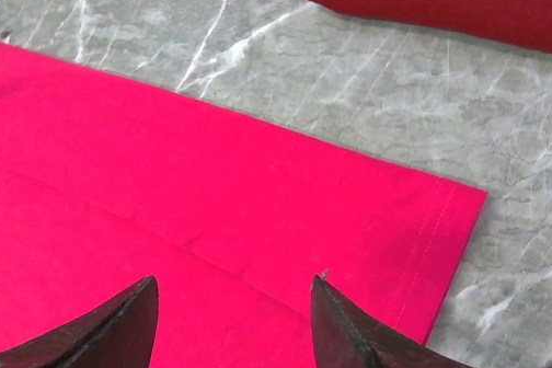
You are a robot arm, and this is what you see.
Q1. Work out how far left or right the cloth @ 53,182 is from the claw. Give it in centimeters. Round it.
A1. 15cm to the left

